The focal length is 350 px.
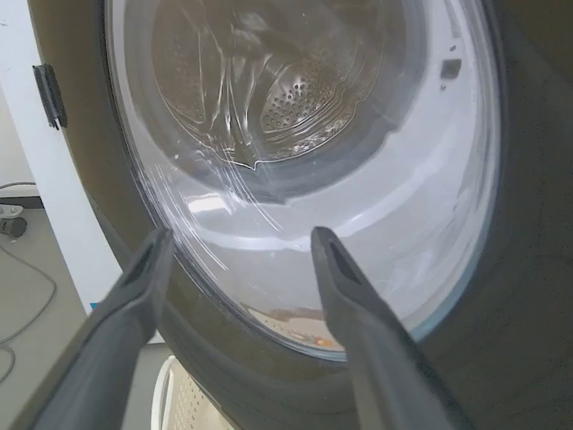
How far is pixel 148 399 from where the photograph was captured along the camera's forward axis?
1.784ft

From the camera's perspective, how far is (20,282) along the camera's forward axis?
733 millimetres

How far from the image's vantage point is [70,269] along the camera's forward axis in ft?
1.57

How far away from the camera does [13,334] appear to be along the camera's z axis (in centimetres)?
61.9

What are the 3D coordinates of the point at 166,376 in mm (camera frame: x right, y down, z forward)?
(-150, 203, 416)

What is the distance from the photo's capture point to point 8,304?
68.1cm

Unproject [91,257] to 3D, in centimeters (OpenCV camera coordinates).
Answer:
(-28.0, 6.1, 47.0)

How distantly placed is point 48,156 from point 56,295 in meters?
0.47

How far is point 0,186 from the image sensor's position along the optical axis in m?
0.91

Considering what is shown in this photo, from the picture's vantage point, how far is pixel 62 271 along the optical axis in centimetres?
76.7

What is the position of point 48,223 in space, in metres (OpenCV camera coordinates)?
(-0.681, 0.026, 0.918)

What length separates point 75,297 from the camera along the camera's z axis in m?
0.70

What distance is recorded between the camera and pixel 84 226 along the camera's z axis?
440mm
